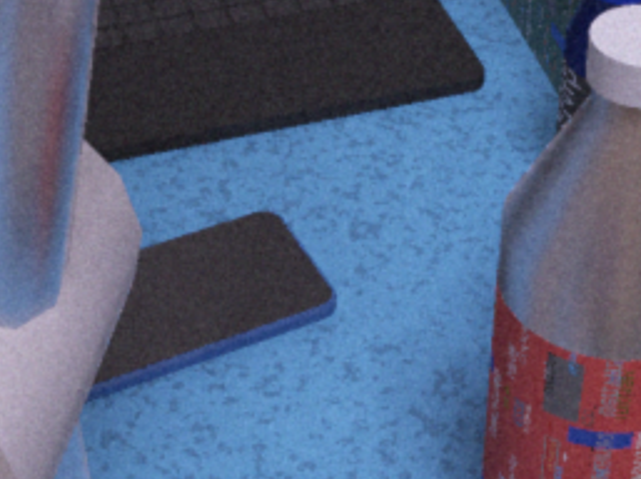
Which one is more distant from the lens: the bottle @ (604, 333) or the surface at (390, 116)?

I think the surface at (390, 116).

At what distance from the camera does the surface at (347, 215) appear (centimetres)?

It's about 67.5 cm away.

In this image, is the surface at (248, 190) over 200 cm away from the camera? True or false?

false

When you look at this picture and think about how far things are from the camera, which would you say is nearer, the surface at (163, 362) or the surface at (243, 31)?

The closer one is the surface at (163, 362).

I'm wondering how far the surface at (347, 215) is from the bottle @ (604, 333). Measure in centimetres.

Straight line: 27.0 cm.

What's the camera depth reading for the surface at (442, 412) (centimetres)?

Depth: 58.3 cm.

